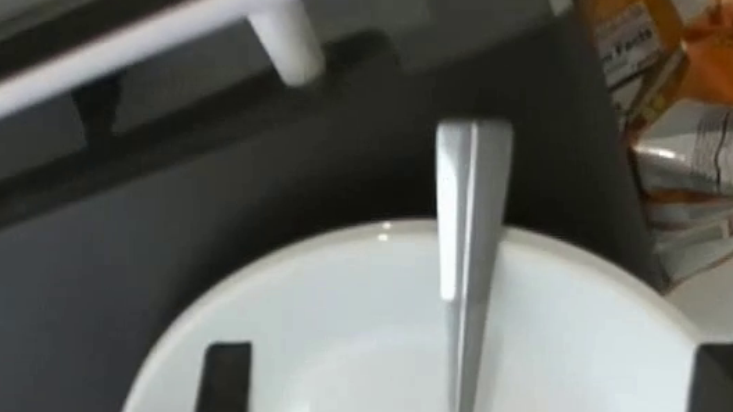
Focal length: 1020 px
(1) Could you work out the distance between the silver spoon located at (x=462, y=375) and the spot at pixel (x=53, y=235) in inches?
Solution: 4.4 in
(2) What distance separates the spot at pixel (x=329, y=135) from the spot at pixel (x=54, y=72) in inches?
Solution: 2.6 in
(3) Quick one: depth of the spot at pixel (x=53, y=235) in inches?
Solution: 10.3 in
